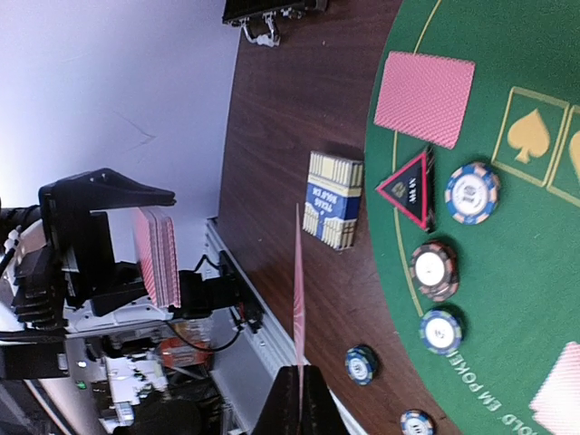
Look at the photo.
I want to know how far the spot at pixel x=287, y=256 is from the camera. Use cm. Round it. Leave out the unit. 44
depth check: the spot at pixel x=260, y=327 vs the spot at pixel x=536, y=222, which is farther spot at pixel x=260, y=327
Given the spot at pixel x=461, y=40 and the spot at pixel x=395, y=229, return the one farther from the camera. spot at pixel x=395, y=229
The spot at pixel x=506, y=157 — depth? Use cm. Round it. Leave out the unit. 17
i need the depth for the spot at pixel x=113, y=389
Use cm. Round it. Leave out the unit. 294
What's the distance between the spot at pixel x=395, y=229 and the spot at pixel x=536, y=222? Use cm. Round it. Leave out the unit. 13
